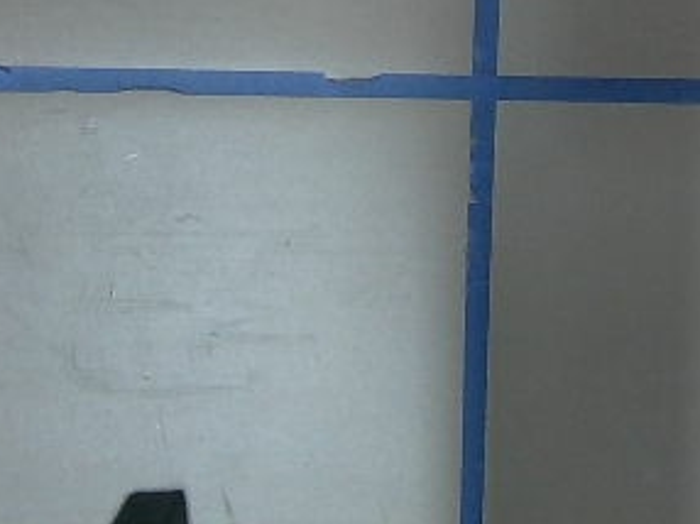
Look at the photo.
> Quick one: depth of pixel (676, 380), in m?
0.470 meters
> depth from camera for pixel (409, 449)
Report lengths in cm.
48.5 centimeters
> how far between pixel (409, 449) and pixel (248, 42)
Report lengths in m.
0.180 meters
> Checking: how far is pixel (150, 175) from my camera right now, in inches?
18.4 inches
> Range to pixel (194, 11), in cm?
45.3 centimeters
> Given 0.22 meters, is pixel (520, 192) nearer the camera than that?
no
